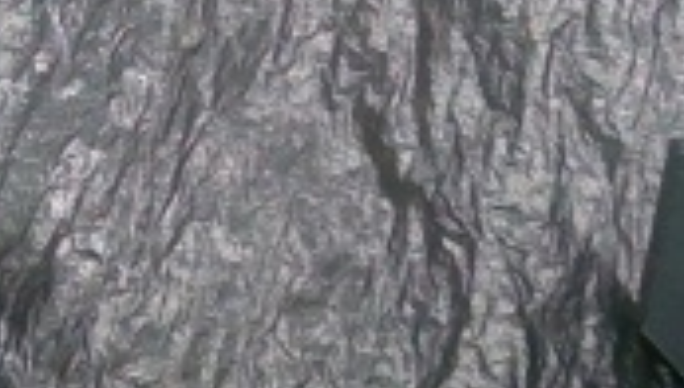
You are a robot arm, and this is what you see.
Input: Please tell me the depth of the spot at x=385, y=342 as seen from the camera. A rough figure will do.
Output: 10 centimeters
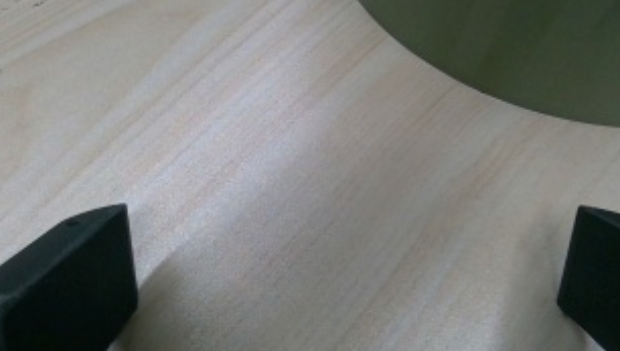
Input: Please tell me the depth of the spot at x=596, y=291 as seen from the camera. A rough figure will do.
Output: 8 centimeters
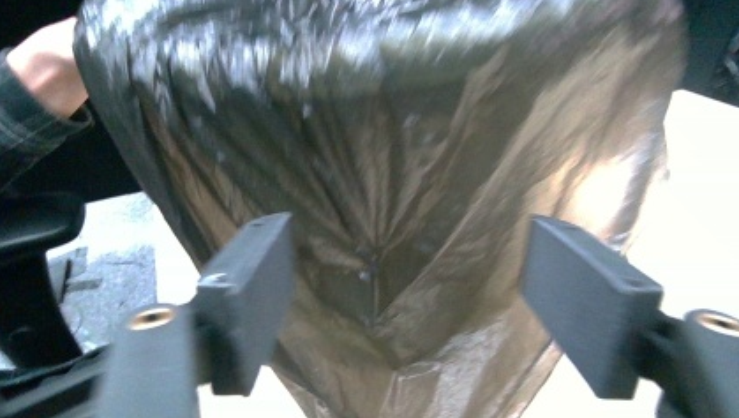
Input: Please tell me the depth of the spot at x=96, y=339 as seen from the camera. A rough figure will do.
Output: 108 centimeters
